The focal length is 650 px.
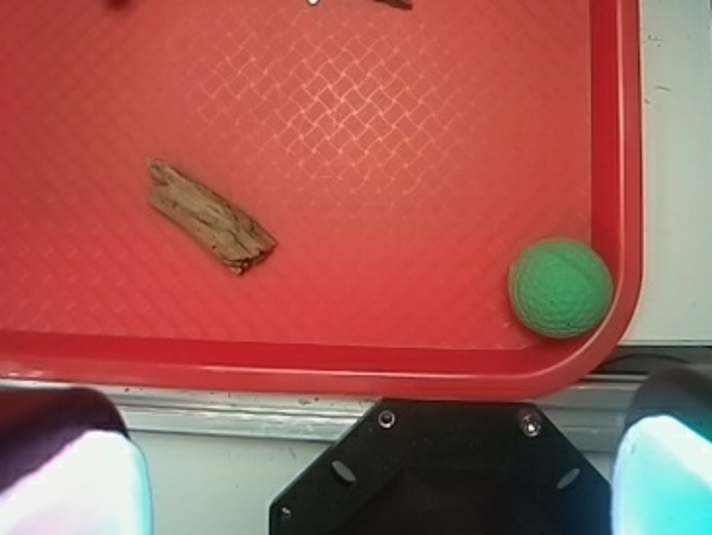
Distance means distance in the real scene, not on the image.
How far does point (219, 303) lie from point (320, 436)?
0.070m

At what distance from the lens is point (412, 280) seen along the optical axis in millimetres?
274

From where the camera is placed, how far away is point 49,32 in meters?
0.274

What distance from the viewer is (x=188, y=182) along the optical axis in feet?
0.868

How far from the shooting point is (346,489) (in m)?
0.256

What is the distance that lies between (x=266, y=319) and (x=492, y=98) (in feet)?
0.444

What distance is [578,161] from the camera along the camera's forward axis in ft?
0.892

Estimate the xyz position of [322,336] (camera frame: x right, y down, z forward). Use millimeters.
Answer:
(-14, 29, 276)

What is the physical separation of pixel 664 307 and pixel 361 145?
14.7 centimetres

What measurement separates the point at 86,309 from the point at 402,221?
0.461ft

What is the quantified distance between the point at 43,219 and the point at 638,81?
0.260 m

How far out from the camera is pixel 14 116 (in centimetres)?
27.5

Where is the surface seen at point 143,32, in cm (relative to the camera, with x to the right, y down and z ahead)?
(-9.4, -10.3, 27.4)

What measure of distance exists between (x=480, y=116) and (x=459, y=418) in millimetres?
125

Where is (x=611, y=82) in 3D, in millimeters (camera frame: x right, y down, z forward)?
(107, -76, 261)

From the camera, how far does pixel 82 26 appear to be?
0.274 meters

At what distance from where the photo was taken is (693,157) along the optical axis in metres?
0.273

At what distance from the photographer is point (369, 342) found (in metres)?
0.276
